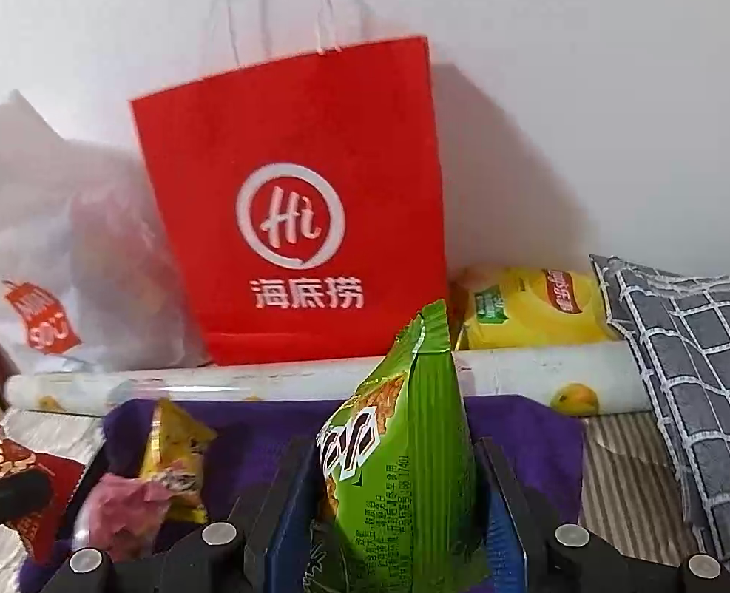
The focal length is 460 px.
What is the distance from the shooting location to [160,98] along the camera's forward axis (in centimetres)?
29.0

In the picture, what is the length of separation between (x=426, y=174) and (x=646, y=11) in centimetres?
26.7

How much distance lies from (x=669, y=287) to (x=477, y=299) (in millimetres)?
180

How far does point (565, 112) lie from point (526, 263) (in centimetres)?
15.7

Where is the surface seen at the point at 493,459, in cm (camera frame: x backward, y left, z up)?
(-9.3, -2.8, -3.6)

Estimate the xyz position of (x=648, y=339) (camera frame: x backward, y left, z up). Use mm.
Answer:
(-272, -196, -26)

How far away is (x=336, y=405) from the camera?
32.3 centimetres

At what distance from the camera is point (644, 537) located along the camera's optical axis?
0.217 metres

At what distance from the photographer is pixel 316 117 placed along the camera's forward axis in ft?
0.936

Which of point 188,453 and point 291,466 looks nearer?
point 291,466

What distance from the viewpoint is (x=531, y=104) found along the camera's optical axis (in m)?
0.358

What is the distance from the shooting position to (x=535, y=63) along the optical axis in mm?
337

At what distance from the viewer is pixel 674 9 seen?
0.277 meters

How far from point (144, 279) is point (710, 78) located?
57.1cm

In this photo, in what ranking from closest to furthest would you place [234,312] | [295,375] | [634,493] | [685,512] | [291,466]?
[291,466]
[685,512]
[634,493]
[295,375]
[234,312]

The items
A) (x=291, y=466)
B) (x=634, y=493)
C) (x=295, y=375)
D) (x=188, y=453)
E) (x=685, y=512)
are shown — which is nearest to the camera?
(x=291, y=466)

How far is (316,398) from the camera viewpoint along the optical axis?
0.329m

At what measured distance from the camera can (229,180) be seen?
1.054 ft

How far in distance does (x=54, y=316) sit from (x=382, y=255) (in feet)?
1.042

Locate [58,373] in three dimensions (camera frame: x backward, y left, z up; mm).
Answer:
(-395, 324, -73)

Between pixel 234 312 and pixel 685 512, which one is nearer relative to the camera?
pixel 685 512

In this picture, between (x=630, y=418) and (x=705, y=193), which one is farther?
(x=705, y=193)

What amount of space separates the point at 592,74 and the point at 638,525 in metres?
0.361
